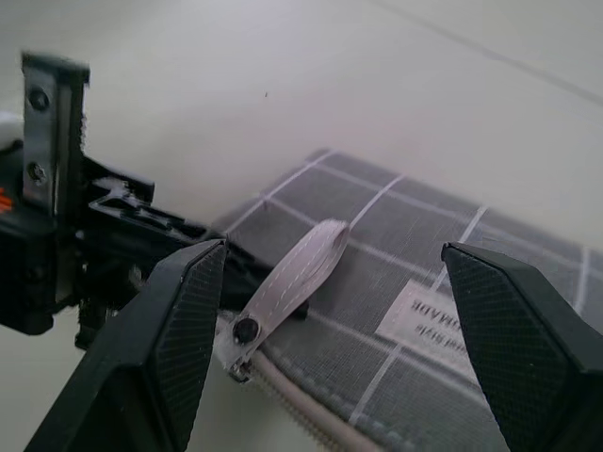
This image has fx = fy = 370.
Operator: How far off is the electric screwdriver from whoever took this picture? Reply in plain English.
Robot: I don't see the electric screwdriver anywhere in the frame.
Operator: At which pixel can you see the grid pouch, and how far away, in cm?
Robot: (424, 273), 14.9 cm
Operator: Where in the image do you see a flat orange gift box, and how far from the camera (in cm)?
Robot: I don't see the flat orange gift box anywhere in the frame.
